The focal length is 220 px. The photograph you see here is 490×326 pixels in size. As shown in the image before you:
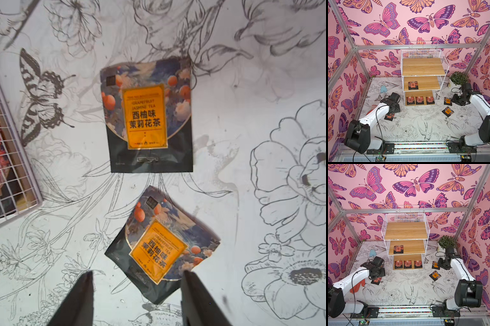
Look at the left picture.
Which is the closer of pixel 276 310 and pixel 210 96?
pixel 210 96

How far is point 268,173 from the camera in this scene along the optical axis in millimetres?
184

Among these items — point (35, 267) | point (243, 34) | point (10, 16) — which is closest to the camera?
point (243, 34)

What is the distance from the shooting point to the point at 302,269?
0.633 feet

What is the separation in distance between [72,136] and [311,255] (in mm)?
230

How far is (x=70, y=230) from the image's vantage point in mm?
225

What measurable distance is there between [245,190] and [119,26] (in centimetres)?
16.8

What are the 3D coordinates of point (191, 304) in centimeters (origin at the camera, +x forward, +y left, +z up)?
(8.2, -1.0, -4.9)

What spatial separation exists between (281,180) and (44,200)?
228 mm

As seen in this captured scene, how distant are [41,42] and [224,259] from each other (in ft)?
0.839

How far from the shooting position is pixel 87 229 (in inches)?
8.69

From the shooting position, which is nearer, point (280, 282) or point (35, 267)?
point (280, 282)

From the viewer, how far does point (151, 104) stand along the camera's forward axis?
0.602 feet

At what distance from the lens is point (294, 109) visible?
174 millimetres

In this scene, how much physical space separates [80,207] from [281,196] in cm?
18.4

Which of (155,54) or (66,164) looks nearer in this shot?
(155,54)

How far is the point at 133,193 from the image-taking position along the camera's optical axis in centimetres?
20.6

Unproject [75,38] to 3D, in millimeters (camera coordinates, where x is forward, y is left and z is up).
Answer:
(190, 81, 107)

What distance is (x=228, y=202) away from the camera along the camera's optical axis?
0.634 ft

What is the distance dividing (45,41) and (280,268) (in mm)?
284

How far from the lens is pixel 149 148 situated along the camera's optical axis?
19.1 cm

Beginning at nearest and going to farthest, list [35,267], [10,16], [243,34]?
[243,34]
[10,16]
[35,267]

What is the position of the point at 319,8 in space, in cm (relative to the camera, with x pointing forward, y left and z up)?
(16.2, -10.5, 9.8)
